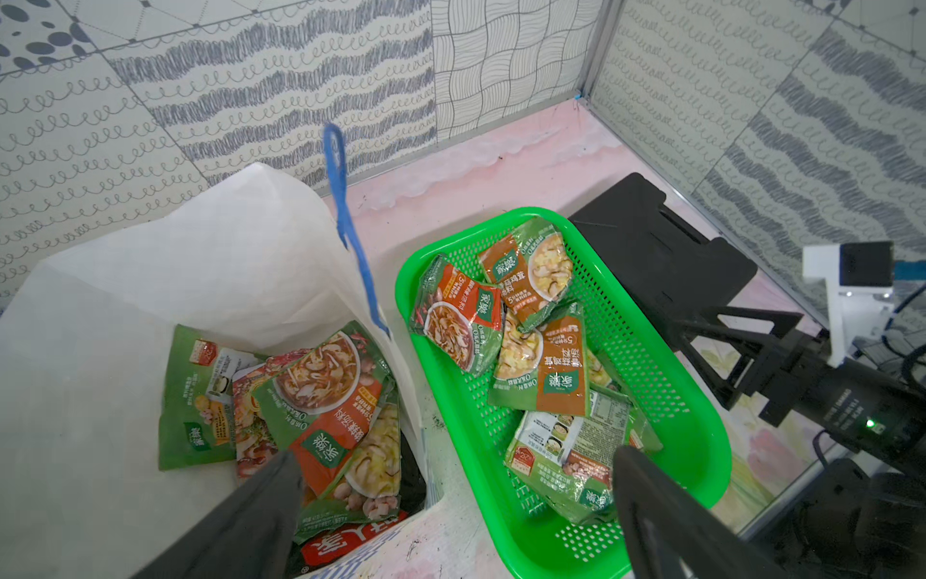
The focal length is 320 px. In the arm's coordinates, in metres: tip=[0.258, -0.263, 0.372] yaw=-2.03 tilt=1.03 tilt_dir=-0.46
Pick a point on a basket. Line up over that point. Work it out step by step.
Basket: pixel (545, 547)
Spot straight below the gripper: (459, 490)
Offset right in the image ≈ 0.087 m
Offset up in the image ≈ -0.049 m
Image right, in the arm's axes = (cos(yaw), sin(yaw)) = (cos(-2.03), sin(-2.03)) = (-0.443, -0.896)
Image up, in the arm's axes = (-sin(yaw), cos(yaw)) = (0.896, -0.443)
Move = offset right · image right + offset up · image up = 0.087 · (-0.443, -0.896) + (-0.049) · (0.896, -0.443) = (-0.082, -0.056) m
New position = tip + move = (0.258, -0.263) + (-0.082, -0.056) = (0.176, -0.319) m
Distance to move = √((-0.082)² + (-0.056)²) = 0.099 m
Already lined up (within 0.02 m)? 0.099 ≥ 0.02, so no
